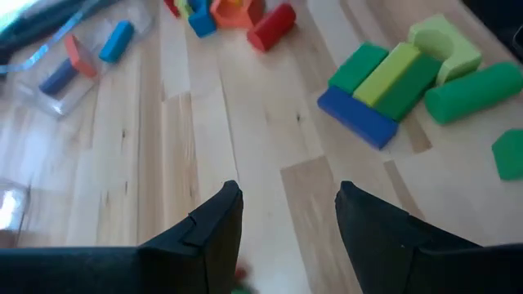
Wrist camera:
(1) how far up or down should you move the gripper, in its own frame, to line up on the lime arch?
Solution: 63 mm up
(2) How should the jaws travel relative to themselves to get to the blue bar?
Solution: 75 mm right, 1 mm up, 140 mm forward
(3) how far from the green cylinder are the gripper tips right now
Solution: 197 mm
(4) Along the approach axis only, how far from the fingertips to the lime arch?
Solution: 157 mm
(5) What lateral offset separates the lime arch from the gripper's fingertips?
Solution: 153 mm right
